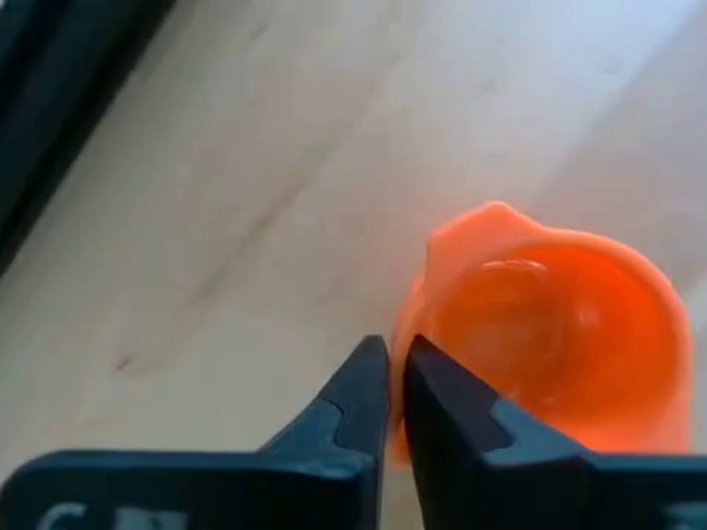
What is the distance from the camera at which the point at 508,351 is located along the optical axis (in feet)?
0.422

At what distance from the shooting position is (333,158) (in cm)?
12.3

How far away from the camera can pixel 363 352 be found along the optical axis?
94 millimetres

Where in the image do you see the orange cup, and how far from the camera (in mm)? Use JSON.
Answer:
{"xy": [408, 331], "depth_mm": 105}

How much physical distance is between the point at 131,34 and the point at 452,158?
8.9 centimetres

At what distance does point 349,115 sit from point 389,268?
1.60 inches

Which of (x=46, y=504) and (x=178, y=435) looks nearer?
(x=46, y=504)

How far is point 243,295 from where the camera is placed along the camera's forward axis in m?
0.129

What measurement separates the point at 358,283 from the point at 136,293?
0.202ft

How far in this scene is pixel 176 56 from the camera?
0.397 feet

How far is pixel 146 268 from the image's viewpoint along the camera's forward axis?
129 mm

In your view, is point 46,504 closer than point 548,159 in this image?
Yes

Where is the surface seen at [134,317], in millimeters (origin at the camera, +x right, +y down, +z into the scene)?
(-61, 15, 131)

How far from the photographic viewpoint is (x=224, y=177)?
12.5cm

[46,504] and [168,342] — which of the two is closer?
[46,504]

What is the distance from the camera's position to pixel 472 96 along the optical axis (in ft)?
0.391

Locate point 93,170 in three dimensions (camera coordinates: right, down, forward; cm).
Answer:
(-7.0, -2.6, 12.7)

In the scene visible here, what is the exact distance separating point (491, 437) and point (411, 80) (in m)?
0.089
